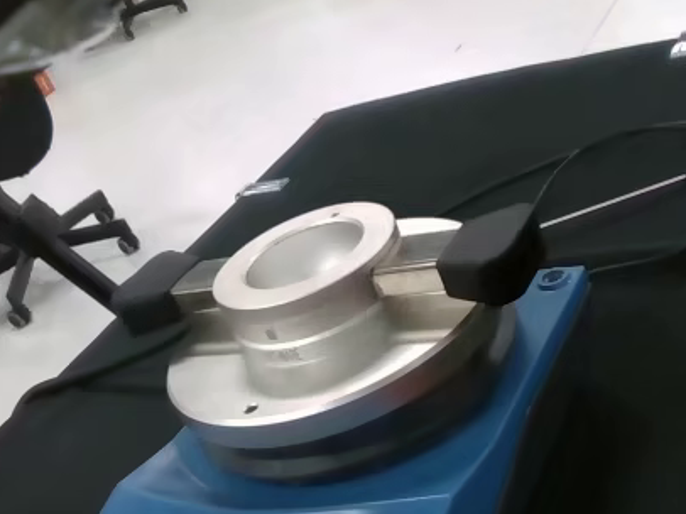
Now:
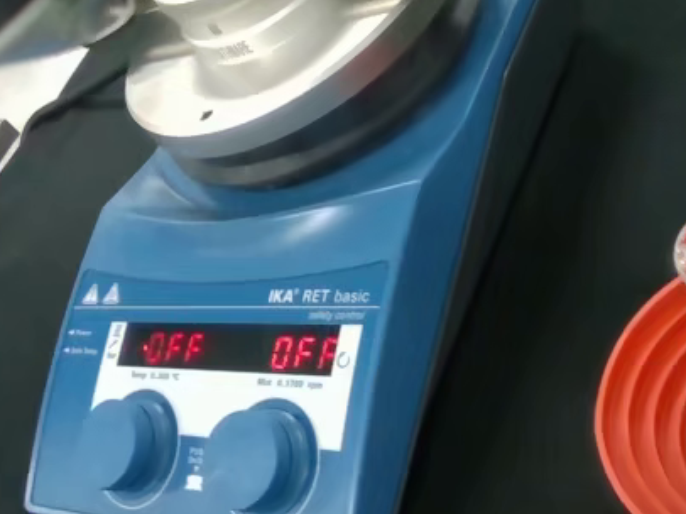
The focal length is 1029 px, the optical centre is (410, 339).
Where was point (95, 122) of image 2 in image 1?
[97, 403]
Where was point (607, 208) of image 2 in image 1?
out of view
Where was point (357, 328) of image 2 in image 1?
out of view
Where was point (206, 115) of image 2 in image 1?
[251, 409]
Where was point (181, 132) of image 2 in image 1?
[223, 421]
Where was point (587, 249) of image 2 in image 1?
out of view
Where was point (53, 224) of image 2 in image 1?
[38, 495]
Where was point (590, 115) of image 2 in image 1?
[595, 458]
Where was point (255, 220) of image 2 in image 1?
[280, 513]
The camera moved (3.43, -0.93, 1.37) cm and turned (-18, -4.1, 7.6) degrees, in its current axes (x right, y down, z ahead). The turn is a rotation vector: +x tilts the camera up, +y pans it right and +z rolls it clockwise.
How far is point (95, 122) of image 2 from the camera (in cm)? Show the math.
Match in image 1: (97, 403)
Lens distortion: small
With the camera's turn undone = (97, 403) rotated by (18, 4.1, -7.6) degrees = (159, 114)
Parallax in x = 159 − 95 = 64 px
Pixels from centre = 159 − 410 = -251 px
Depth = (focal length × move right − pixels from centre × move ahead) ÷ parallax = (1029 × 3.43 − (-251) × 1.37) ÷ 64 = (3529.47 − (-343.87)) ÷ 64 = 3873.34 ÷ 64 = 60.5 cm
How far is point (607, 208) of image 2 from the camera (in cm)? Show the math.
Match in image 1: out of view, so can't triangulate
Depth ≈ 36.9 cm
